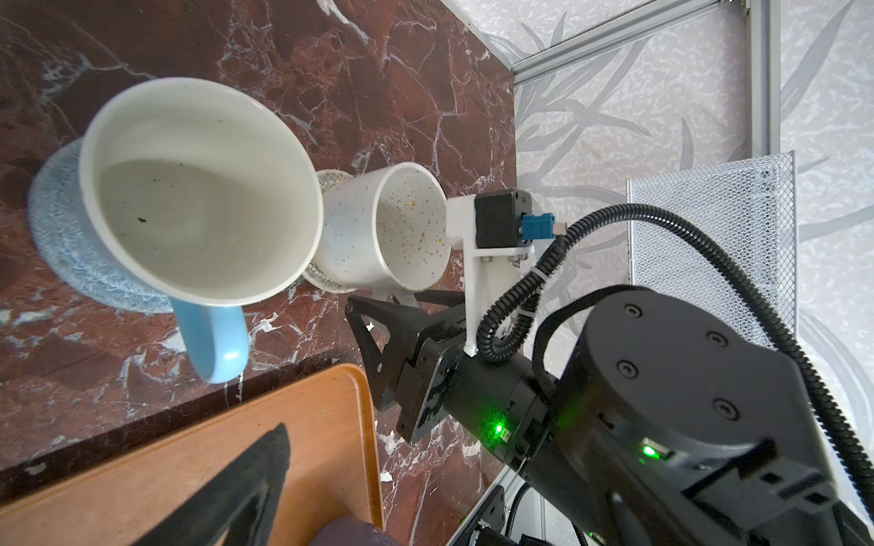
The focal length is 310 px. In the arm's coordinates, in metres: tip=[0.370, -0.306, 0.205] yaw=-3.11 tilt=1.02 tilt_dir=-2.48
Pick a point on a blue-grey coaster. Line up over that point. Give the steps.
Blue-grey coaster: at (77, 249)
Where the gripper would land: (207, 363)
Offset right in the image ≈ -0.061 m
Offset up in the image ≈ 0.067 m
Image right, in the arm's axes = (cos(yaw), sin(yaw)) = (cos(-3.11), sin(-3.11)) = (-1.000, -0.032)
Image up, in the arm's axes = (-sin(yaw), cos(yaw)) = (0.032, -1.000)
Move = offset right × image right + offset up × image up = -0.061 × (-1.000, -0.032) + 0.067 × (0.032, -1.000) = (0.063, -0.065) m
New position = tip + move = (0.370, -0.306) + (0.063, -0.065) = (0.433, -0.371) m
Length of the move = √(0.063² + (-0.065)²) = 0.091 m
Lined up before moving (within 0.02 m)? 0.091 ≥ 0.02, so no
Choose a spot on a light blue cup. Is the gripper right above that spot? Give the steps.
Light blue cup: at (198, 184)
Where the gripper would land: (207, 363)
Offset right in the image ≈ -0.012 m
Offset up in the image ≈ 0.110 m
Image right, in the arm's axes = (cos(yaw), sin(yaw)) = (cos(-3.11), sin(-3.11)) = (-1.000, -0.032)
Image up, in the arm's axes = (-sin(yaw), cos(yaw)) = (0.032, -1.000)
Move = offset right × image right + offset up × image up = -0.012 × (-1.000, -0.032) + 0.110 × (0.032, -1.000) = (0.016, -0.110) m
New position = tip + move = (0.370, -0.306) + (0.016, -0.110) = (0.386, -0.416) m
Length of the move = √(0.016² + (-0.110)²) = 0.111 m
Lined up (within 0.02 m)? 0.111 ≥ 0.02, so no
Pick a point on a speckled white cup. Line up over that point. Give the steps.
Speckled white cup: at (365, 211)
Where the gripper would land: (207, 363)
Offset right in the image ≈ 0.055 m
Offset up in the image ≈ 0.094 m
Image right, in the arm's axes = (cos(yaw), sin(yaw)) = (cos(-3.11), sin(-3.11)) = (-1.000, -0.032)
Image up, in the arm's axes = (-sin(yaw), cos(yaw)) = (0.032, -1.000)
Move = offset right × image right + offset up × image up = 0.055 × (-1.000, -0.032) + 0.094 × (0.032, -1.000) = (-0.052, -0.096) m
New position = tip + move = (0.370, -0.306) + (-0.052, -0.096) = (0.318, -0.402) m
Length of the move = √((-0.052)² + (-0.096)²) = 0.109 m
Lined up before moving (within 0.02 m)? 0.109 ≥ 0.02, so no
